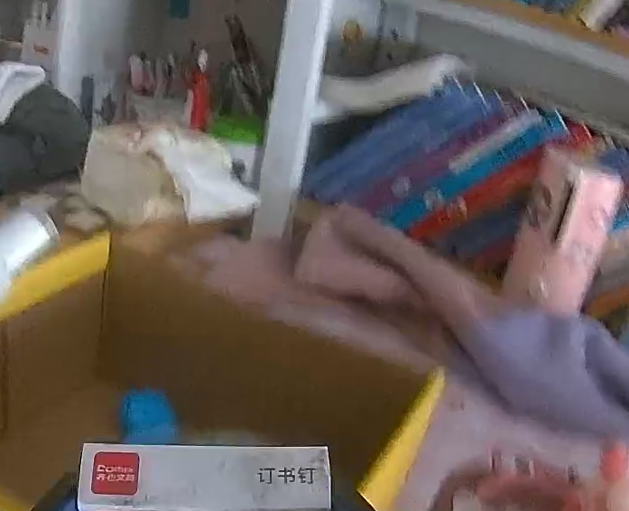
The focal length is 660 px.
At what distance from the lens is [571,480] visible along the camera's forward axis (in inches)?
19.25

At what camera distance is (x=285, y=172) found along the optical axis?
722 millimetres

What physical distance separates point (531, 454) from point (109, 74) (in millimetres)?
822

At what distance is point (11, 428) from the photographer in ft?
1.285

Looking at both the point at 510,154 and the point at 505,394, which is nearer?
the point at 505,394

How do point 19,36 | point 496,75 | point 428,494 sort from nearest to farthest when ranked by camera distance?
point 428,494, point 496,75, point 19,36

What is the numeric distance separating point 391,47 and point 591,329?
0.499 meters

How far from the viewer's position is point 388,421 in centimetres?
37.3

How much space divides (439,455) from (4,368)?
12.38 inches

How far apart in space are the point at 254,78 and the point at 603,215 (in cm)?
52.0

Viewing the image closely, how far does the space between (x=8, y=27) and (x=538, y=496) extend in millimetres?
1208

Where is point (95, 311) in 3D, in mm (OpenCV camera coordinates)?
(-148, 37, 440)

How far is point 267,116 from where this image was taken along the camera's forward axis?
89.6 centimetres

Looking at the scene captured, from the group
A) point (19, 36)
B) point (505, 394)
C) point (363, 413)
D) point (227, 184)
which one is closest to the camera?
point (363, 413)

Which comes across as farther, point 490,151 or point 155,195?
point 490,151

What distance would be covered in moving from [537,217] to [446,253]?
0.467ft

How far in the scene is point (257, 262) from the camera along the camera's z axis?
2.058ft

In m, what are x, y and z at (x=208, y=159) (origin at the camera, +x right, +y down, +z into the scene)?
(-0.099, -0.092, 0.632)

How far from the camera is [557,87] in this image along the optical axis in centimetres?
79.0

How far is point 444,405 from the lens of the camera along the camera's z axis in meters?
0.549

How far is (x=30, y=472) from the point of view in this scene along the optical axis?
1.220ft

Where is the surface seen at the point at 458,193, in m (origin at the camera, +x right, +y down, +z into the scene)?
(0.158, -0.069, 0.725)

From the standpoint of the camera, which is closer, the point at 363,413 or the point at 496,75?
the point at 363,413
